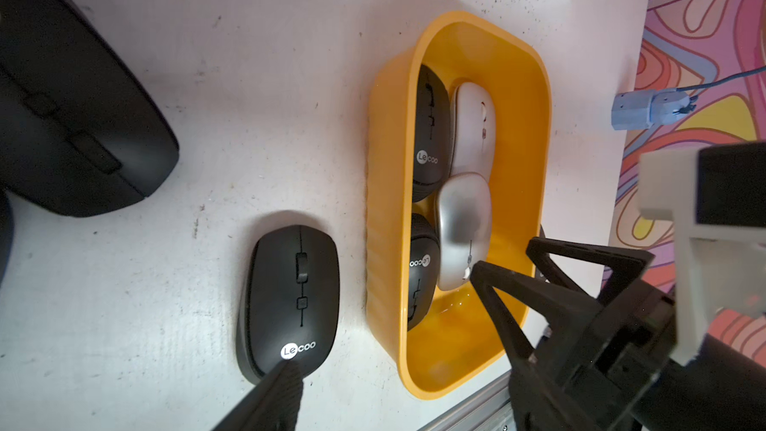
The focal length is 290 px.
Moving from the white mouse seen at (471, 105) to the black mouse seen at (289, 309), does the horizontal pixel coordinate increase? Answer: No
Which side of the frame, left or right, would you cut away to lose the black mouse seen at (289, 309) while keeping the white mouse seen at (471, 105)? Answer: Left
